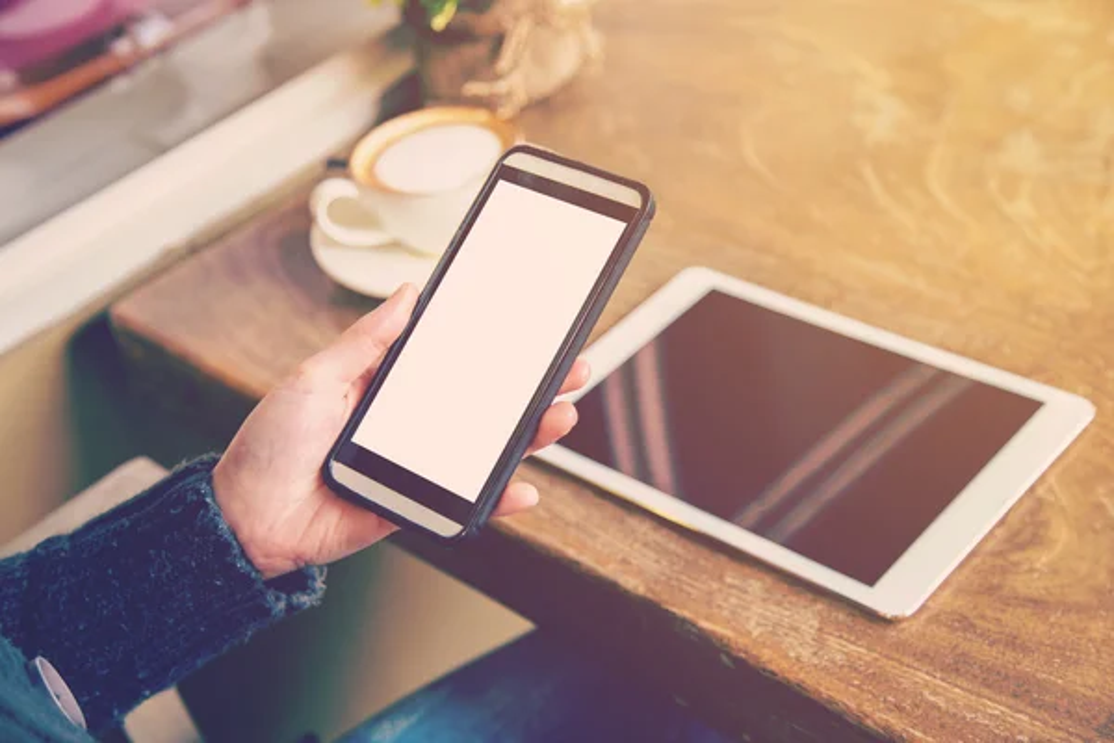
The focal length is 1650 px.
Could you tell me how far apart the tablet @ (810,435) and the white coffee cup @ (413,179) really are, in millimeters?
245 mm

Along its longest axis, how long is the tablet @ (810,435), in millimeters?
204 mm

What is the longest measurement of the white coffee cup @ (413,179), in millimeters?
109 mm

